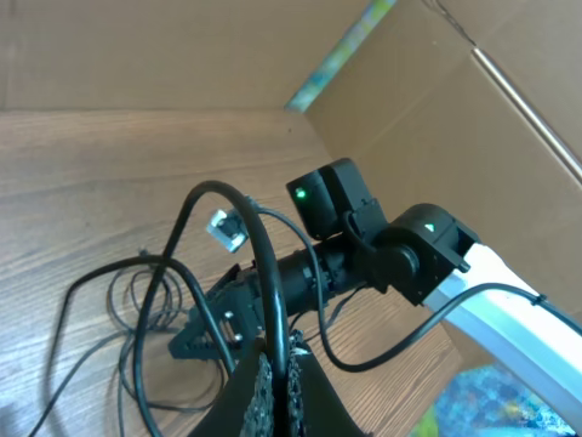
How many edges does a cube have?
A cube has 12 edges.
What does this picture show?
A black robotic arm with a white section and loose black cables sits over a wood-grain surface, with plain brown panels behind it.
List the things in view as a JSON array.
["robotic arm", "black cables", "cable connector", "wood-grain surface", "brown panels", "metal rod", "blue and green patterned material"]
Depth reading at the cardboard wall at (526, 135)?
0.809 m
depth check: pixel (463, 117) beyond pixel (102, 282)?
yep
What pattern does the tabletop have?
It has a brown wood-grain pattern.
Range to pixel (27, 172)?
0.594 m
